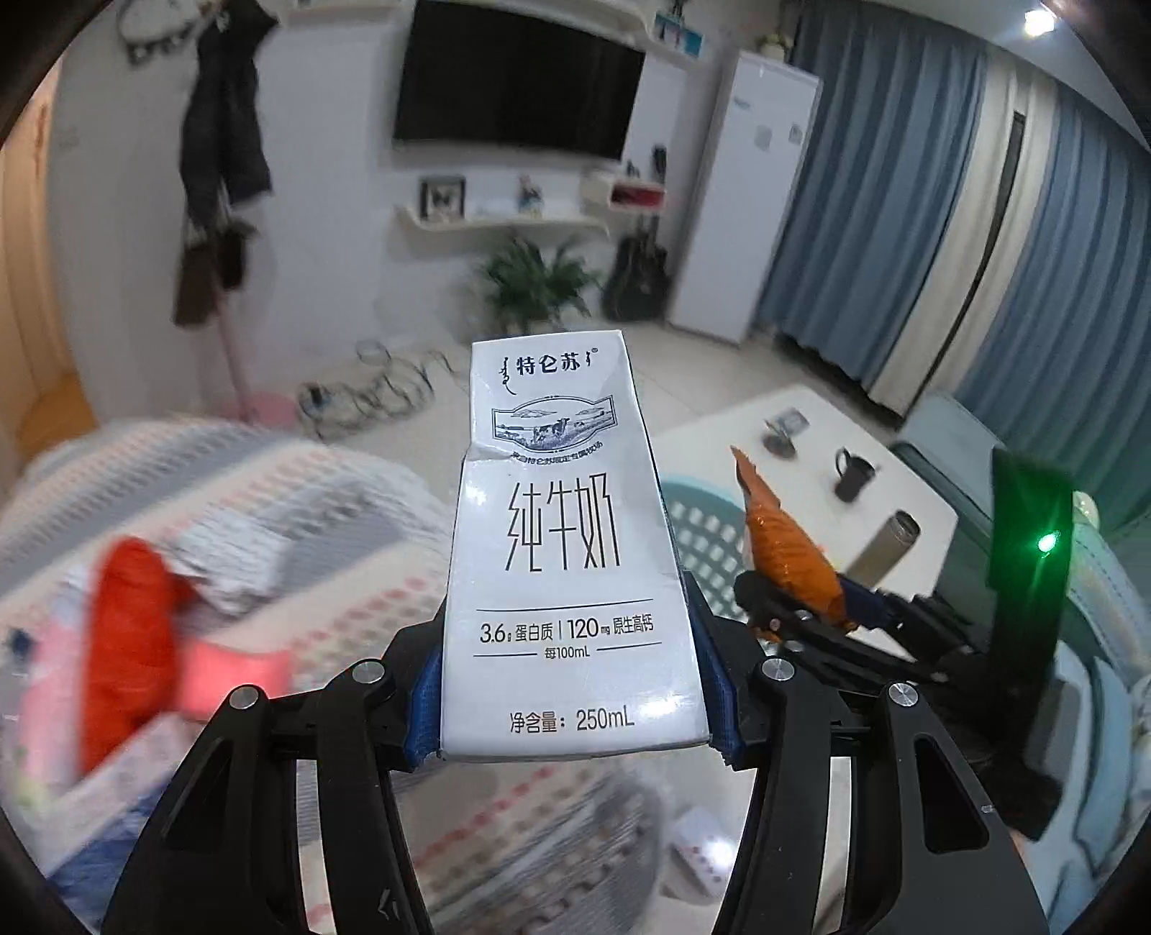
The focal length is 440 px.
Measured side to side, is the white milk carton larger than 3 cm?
yes
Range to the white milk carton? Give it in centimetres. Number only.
10.2
